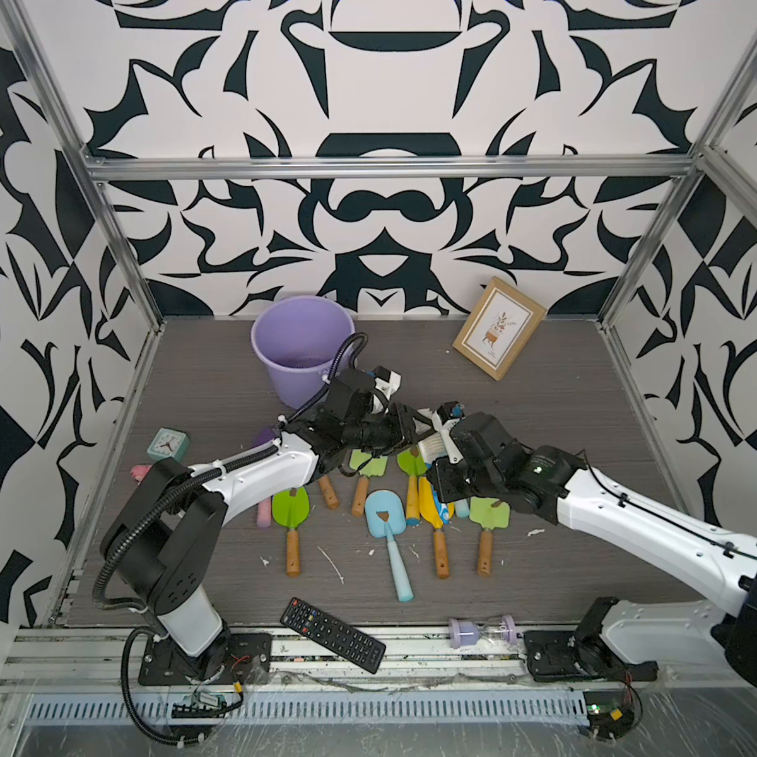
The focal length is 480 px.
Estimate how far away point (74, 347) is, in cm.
94.3
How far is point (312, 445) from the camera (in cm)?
64.2
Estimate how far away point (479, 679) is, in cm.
74.1
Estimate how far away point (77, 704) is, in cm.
71.8
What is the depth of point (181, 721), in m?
0.727
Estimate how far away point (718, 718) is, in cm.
70.8
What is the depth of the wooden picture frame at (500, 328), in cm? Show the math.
Opposite edges: (477, 363), (523, 293)
True size ≈ 18.8 cm
Apparent size = √((523 − 477)² + (363 − 293)²) = 84 px
Distance from the camera = focal length × true size ÷ apparent size = 480 × 18.8 ÷ 84 = 107.4 cm
